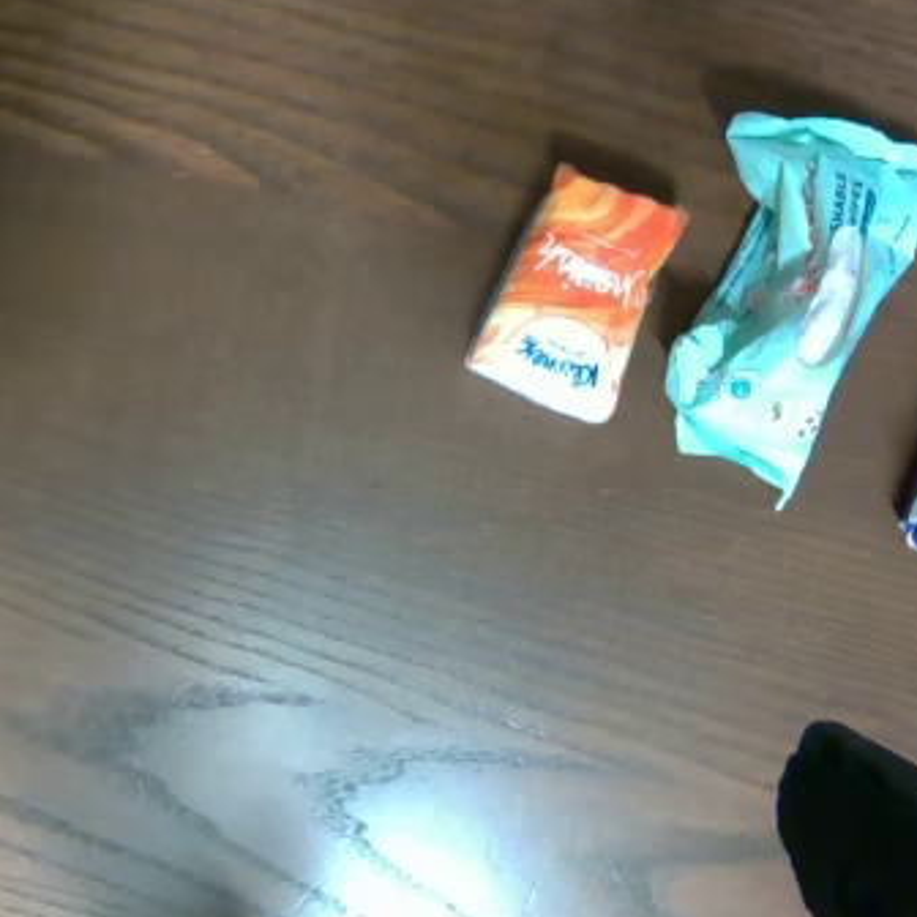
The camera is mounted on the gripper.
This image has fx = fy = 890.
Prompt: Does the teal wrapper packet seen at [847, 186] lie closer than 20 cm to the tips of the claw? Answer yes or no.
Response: no

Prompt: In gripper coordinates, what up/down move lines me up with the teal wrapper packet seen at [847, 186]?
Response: 2.8 cm up

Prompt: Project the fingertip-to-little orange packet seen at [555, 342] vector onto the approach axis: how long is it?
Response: 20.3 cm

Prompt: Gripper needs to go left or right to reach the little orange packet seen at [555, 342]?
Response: right

